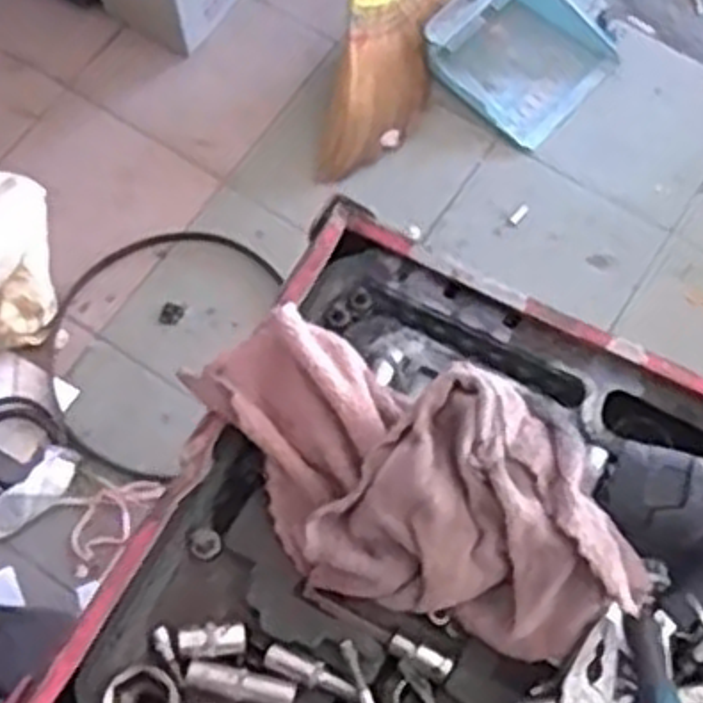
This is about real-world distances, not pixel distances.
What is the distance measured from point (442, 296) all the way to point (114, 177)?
109.6 cm

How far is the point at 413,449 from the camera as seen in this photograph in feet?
2.018

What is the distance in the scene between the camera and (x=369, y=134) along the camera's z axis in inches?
64.91

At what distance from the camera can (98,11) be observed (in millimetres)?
1745

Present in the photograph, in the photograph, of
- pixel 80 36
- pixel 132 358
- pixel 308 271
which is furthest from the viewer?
pixel 80 36

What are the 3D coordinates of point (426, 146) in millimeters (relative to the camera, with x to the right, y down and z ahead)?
(113, -308, 1669)

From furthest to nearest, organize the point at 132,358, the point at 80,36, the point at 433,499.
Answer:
1. the point at 80,36
2. the point at 132,358
3. the point at 433,499

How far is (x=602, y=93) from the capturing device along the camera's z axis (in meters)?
1.719

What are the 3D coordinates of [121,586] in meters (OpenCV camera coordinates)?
(-0.133, 0.136, 0.644)

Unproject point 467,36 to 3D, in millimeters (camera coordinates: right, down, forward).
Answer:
(178, -484, 1701)

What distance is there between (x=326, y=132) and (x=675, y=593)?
1122mm

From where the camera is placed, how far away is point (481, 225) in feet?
5.325

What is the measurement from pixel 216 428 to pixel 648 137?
1.214 m

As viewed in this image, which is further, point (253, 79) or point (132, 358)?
point (253, 79)

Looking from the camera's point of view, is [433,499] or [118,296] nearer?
[433,499]

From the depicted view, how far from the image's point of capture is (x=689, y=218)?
5.368 feet

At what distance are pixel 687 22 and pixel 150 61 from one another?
0.861 metres

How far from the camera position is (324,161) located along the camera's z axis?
1.643m

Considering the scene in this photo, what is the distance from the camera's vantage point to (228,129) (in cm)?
184.4

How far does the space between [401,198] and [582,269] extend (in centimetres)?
28.6

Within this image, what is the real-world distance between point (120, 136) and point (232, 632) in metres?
1.189

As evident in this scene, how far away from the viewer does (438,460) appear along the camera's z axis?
2.043ft

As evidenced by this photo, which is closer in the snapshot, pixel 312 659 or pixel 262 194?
pixel 312 659
